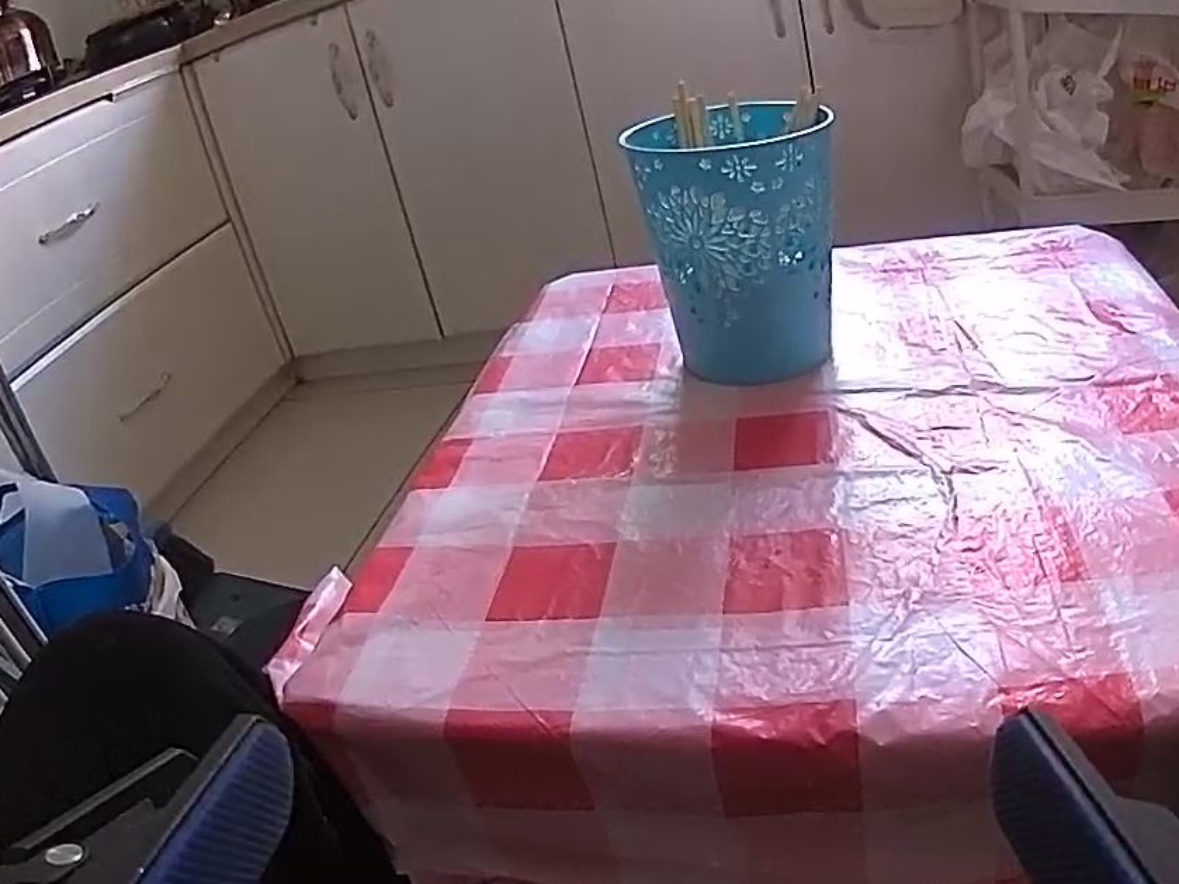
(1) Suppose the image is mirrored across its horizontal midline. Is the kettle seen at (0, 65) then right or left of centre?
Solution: left
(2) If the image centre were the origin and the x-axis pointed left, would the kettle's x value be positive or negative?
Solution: positive
